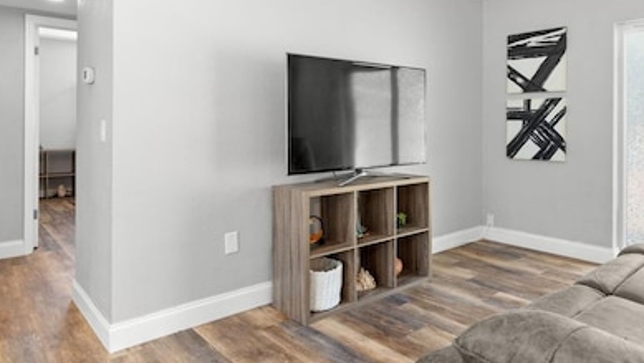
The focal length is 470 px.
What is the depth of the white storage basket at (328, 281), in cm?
281.8
